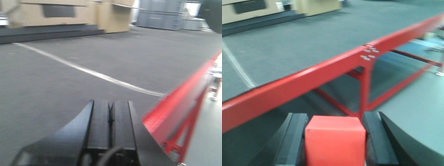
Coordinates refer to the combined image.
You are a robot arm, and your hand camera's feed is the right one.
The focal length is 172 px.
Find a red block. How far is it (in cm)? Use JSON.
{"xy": [334, 145], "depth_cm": 9.5}
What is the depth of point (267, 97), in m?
0.646
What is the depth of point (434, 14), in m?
1.456
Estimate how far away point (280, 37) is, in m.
1.138
